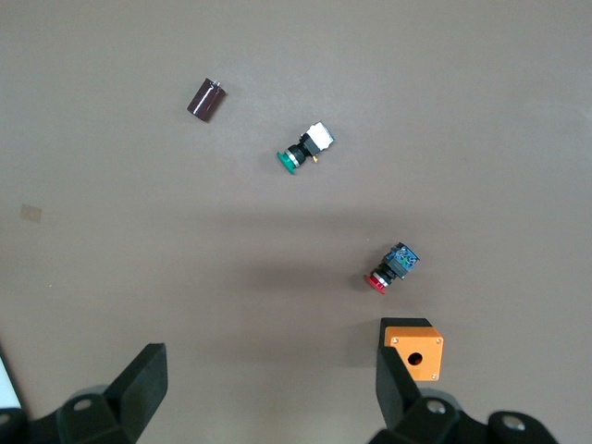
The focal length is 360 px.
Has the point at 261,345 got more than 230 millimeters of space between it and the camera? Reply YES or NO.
YES
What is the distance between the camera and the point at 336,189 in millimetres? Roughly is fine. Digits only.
535
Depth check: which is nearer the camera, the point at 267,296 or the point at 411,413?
point at 411,413
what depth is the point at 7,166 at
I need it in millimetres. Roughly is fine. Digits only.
520
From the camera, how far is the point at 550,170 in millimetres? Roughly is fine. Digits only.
535
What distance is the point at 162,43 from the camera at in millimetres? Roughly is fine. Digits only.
491
